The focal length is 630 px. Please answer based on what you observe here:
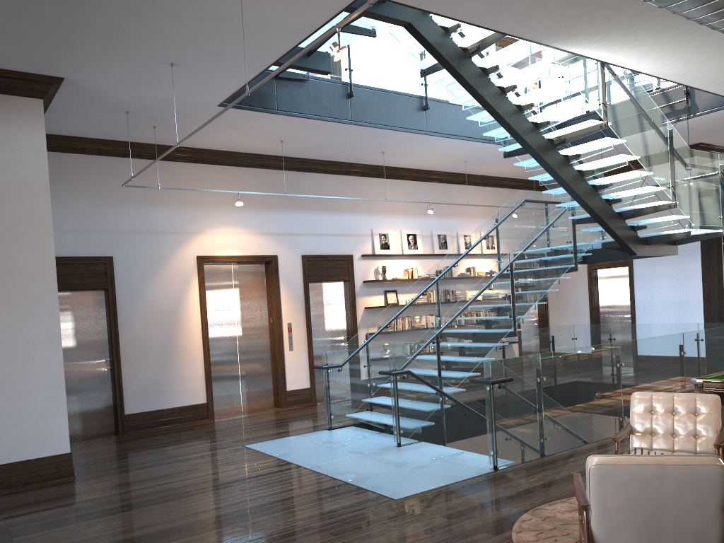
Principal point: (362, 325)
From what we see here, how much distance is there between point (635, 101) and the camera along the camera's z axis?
25.9 ft

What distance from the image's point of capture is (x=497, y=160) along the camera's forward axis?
1235 cm

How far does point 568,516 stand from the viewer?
15.8 ft

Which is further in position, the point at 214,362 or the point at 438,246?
the point at 438,246

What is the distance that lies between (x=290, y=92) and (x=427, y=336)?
3.88 meters

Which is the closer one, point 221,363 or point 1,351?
point 1,351

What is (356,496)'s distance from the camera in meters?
5.69

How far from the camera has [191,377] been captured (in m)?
10.1

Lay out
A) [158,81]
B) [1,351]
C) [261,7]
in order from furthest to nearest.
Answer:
[158,81], [1,351], [261,7]

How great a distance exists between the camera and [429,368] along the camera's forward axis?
7944 mm

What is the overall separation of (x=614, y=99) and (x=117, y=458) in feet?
24.9

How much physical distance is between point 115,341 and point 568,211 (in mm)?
7046

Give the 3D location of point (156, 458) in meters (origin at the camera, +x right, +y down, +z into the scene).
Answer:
(-2.54, 1.65, 7.74)

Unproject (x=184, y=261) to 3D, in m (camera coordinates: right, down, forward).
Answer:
(-2.85, -1.01, 10.08)

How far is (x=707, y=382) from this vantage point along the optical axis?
583cm

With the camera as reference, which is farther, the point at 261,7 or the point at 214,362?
the point at 214,362

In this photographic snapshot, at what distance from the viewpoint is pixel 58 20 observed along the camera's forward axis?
18.1ft

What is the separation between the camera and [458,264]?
10293mm

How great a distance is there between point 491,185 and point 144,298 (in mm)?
8148

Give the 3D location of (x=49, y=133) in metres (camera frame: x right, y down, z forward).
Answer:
(-4.37, -2.68, 8.75)

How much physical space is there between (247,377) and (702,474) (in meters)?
8.68

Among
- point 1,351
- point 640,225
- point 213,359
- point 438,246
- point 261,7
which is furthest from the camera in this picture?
point 438,246

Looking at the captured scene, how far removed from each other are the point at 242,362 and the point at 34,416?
4.42 metres
